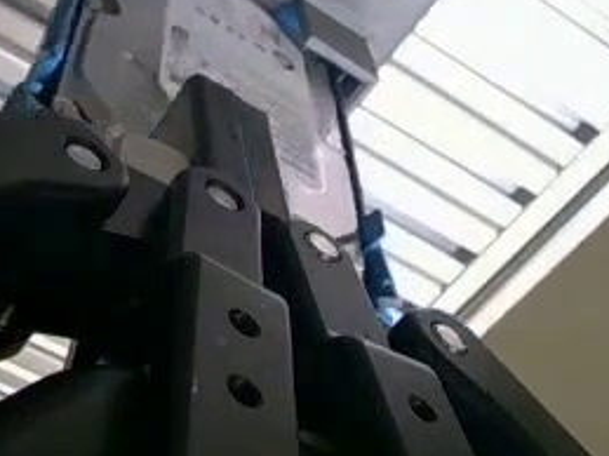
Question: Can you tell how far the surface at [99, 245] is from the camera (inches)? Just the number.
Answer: 4.3

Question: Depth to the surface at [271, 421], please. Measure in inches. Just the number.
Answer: 3.2

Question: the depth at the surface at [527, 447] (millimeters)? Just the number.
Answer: 106

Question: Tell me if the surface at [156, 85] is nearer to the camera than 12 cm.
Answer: no

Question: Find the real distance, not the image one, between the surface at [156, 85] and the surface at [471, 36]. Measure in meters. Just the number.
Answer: 0.176

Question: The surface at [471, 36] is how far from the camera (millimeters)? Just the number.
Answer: 389

